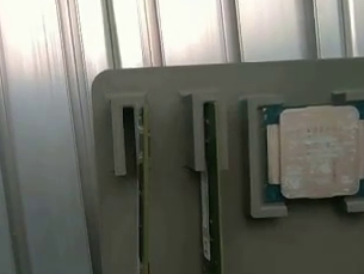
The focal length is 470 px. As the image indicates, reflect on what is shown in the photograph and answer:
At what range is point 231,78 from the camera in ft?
0.775

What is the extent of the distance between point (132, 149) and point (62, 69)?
0.184 feet

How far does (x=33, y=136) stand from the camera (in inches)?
9.14

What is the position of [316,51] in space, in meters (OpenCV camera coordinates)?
(0.068, -0.043, 0.252)

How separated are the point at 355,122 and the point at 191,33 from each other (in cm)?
8.9

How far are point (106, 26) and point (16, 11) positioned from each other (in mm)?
46

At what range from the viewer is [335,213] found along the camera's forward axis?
245 mm

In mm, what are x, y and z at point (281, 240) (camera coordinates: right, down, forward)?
(49, 52, 242)

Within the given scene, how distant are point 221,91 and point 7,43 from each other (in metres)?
0.109

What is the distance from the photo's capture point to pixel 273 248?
0.792ft

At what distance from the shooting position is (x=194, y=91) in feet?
0.765

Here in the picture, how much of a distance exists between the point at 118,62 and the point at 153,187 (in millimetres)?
65

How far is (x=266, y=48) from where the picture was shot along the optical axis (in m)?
0.248

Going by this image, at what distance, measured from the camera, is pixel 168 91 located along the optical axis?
232 mm

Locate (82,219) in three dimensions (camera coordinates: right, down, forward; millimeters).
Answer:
(-51, 42, 236)

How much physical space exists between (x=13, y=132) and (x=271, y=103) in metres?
0.127

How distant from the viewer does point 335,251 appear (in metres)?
0.247

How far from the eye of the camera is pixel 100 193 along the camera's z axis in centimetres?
22.9
